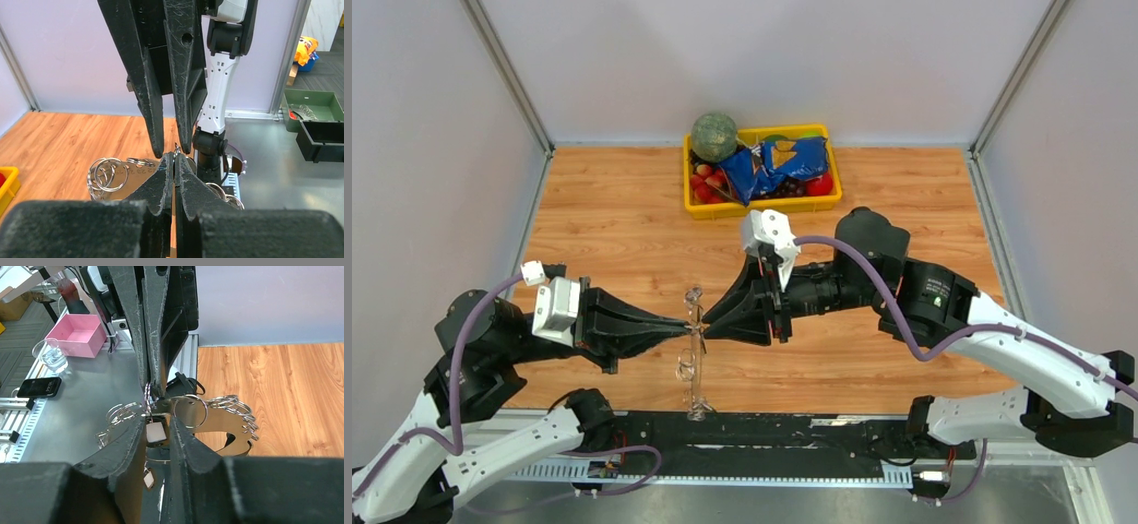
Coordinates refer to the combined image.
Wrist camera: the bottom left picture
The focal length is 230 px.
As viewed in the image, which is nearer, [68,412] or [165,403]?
[165,403]

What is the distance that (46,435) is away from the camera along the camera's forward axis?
64.0 cm

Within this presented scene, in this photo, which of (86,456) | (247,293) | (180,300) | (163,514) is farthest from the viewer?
(247,293)

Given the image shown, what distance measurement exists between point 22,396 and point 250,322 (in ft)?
2.503

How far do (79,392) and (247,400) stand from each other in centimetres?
50.2

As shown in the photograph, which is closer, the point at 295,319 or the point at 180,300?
the point at 180,300

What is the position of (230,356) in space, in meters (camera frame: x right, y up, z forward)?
(0.178, 0.120, 0.722)

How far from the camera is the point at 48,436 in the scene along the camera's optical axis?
0.638m

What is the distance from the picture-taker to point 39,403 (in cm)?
70.9

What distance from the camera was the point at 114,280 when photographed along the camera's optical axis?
0.490 feet

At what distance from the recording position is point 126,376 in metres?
0.727

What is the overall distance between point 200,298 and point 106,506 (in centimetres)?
69.9

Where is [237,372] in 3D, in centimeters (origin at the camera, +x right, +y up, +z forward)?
(18.9, 6.7, 68.5)

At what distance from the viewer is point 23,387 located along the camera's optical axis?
0.739m

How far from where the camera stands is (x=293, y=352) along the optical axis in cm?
69.7

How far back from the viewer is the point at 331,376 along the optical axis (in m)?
0.637

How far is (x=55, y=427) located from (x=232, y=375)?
1.761 ft
